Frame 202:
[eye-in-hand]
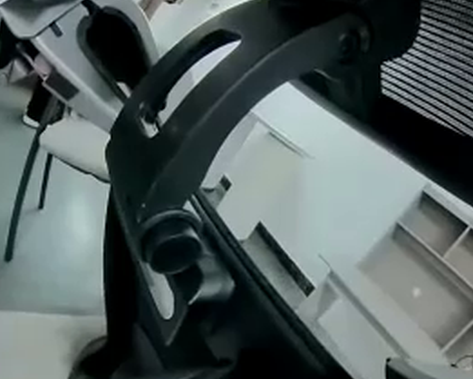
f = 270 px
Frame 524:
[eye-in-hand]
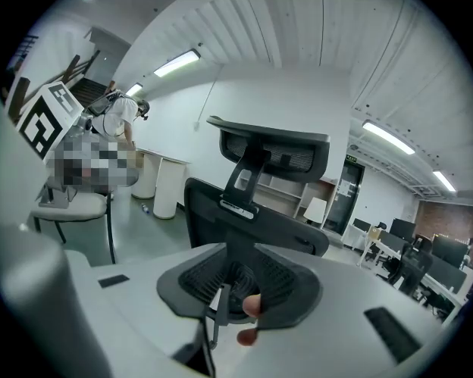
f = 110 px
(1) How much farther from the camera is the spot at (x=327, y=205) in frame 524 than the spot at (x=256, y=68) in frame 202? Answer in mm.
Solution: 765 mm.
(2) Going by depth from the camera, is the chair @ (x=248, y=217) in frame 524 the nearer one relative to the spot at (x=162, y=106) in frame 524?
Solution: Yes.
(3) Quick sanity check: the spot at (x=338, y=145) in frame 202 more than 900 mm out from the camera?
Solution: Yes.
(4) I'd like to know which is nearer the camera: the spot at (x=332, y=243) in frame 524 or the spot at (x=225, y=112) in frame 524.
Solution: The spot at (x=225, y=112) in frame 524.
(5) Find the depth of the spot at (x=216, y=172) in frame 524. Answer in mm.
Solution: Around 1388 mm.
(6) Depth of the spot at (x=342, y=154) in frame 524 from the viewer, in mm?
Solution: Around 863 mm.
